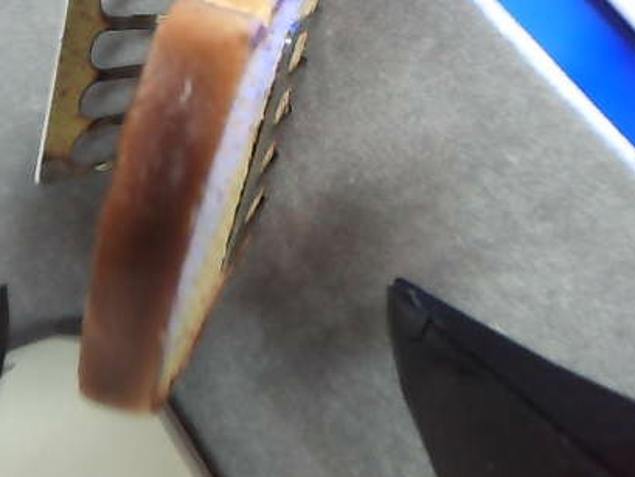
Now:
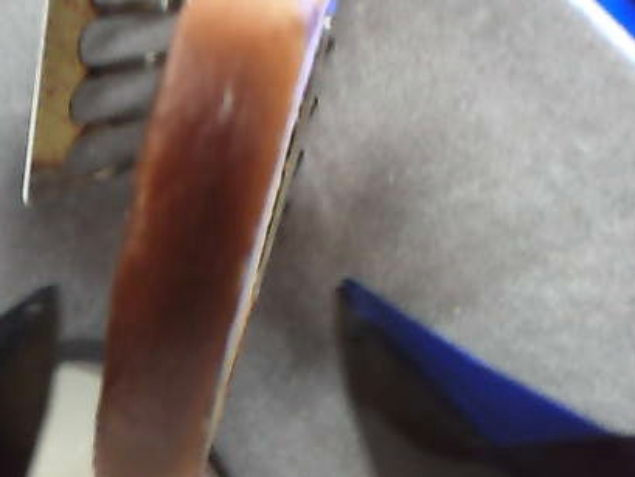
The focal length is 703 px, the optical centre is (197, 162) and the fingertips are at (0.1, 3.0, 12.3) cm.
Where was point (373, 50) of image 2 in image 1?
[339, 69]
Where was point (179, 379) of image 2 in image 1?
[142, 296]
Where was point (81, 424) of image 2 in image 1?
[74, 389]
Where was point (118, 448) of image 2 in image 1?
[95, 355]
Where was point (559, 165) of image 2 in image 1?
[492, 173]
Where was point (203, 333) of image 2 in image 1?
[161, 262]
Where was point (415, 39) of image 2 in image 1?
[374, 61]
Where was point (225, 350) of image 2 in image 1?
[180, 278]
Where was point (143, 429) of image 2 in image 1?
[114, 339]
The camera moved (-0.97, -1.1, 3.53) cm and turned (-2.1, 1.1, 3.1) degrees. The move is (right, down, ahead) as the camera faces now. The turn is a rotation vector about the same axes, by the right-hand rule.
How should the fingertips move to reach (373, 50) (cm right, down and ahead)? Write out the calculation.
Match in image 1: (339, 69)
Lens distortion: small
Corrected for the turn = (339, 69) rotated by (2.1, -1.1, -3.1) degrees = (320, 36)
Disparity in x = 320 − 373 = -53 px
Pixels from centre = 320 − 197 = 123 px
Depth = (focal length × move right − pixels from centre × move ahead) / disparity = (703 × (-0.97) − 123 × 3.53) / (-53) = (-681.91 − 434.19) / (-53) = -1116.1 / (-53) = 21.1 cm
Right of the camera = (x − centre x) × depth / focal length = (373 − 197) × 21.1 / 703 = 5.3 cm
Down from the camera = (y − centre y) × depth / focal length = (50 − 162) × 21.1 / 703 = -3.4 cm
From the fingertips = (right, down, depth) − fingertips = (5.3, -3.4, 21.1) − (0.1, 3.0, 12.3) = (5.2, -6.4, 8.8) cm
Between the fingers? no
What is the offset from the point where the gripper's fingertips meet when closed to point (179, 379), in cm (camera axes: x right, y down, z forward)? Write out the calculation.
Match in image 1: (142, 296)
Lens distortion: small
Corrected for the turn = (142, 296) rotated by (2.1, -1.1, -3.1) degrees = (135, 273)
Disparity in y = 273 − 379 = -106 px
Pixels from centre = 273 − 162 = 111 px
Depth = (focal length × move down − pixels from centre × move ahead) / disparity = (703 × (-1.1) − 111 × 3.53) / (-106) = (-773.3 − 391.83) / (-106) = -1165.13 / (-106) = 11.0 cm
Right of the camera = (x − centre x) × depth / focal length = (179 − 197) × 11.0 / 703 = -0.3 cm
Down from the camera = (y − centre y) × depth / focal length = (379 − 162) × 11.0 / 703 = 3.4 cm
From the fingertips = (right, down, depth) − fingertips = (-0.3, 3.4, 11.0) − (0.1, 3.0, 12.3) = (-0.4, 0.4, -1.3) cm
Between the fingers? yes
